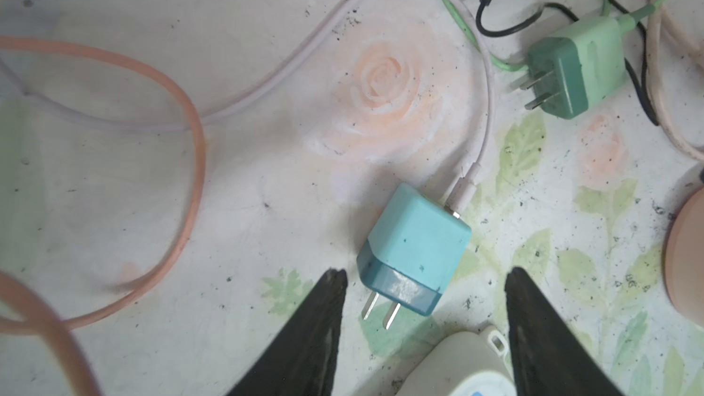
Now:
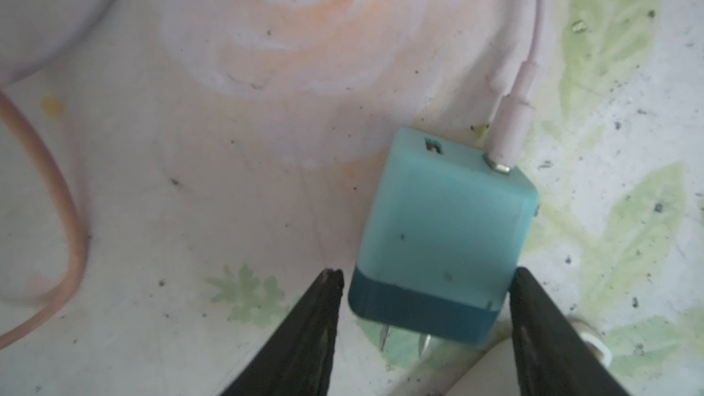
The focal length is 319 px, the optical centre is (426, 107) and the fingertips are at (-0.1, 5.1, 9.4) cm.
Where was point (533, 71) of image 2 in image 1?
[478, 168]
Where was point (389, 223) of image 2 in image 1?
[399, 231]
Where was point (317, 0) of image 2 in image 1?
[384, 112]
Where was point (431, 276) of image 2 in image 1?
[413, 266]
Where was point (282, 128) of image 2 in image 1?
[346, 179]
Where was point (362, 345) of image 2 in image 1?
[357, 338]
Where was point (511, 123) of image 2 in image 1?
[464, 192]
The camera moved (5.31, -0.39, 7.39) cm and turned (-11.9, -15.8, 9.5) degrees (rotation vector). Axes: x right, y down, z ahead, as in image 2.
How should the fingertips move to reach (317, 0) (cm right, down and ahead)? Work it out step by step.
In image 1: (384, 112)
Lens distortion: small
With the camera's turn undone = (384, 112) rotated by (11.9, 15.8, -9.5) degrees = (468, 44)
Shift in x = 468 - 317 = 151 px
Pixels from centre = 468 - 426 = 42 px
Depth = (focal length * move right - pixels from centre * move ahead) / shift = (319 * 5.31 - 42 * 7.39) / 151 = (1693.89 - 310.38) / 151 = 1383.51 / 151 = 9.2 cm
Right of the camera ~ -3.1 cm
Down from the camera ~ -2.9 cm
From the fingertips = (right, down, depth) - fingertips = (-3.1, -2.9, 9.2) - (-0.1, 5.1, 9.4) = (-3.0, -8.0, -0.2) cm
If I closed now, would that point be between the fingertips? no
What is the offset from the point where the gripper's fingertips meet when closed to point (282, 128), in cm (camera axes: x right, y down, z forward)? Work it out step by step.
In image 1: (346, 179)
Lens distortion: small
With the camera's turn undone = (346, 179) rotated by (11.9, 15.8, -9.5) degrees = (443, 115)
Shift in x = 443 - 282 = 161 px
Pixels from centre = 443 - 426 = 17 px
Depth = (focal length * move right - pixels from centre * move ahead) / shift = (319 * 5.31 - 17 * 7.39) / 161 = (1693.89 - 125.63) / 161 = 1568.26 / 161 = 9.7 cm
Right of the camera = (x - centre x) * depth / focal length = (282 - 426) * 9.7 / 319 = -4.4 cm
Down from the camera = (y - centre y) * depth / focal length = (128 - 107) * 9.7 / 319 = 0.6 cm
From the fingertips = (right, down, depth) - fingertips = (-4.4, 0.6, 9.7) - (-0.1, 5.1, 9.4) = (-4.3, -4.5, 0.3) cm
If I closed now, would that point be between the fingertips? no
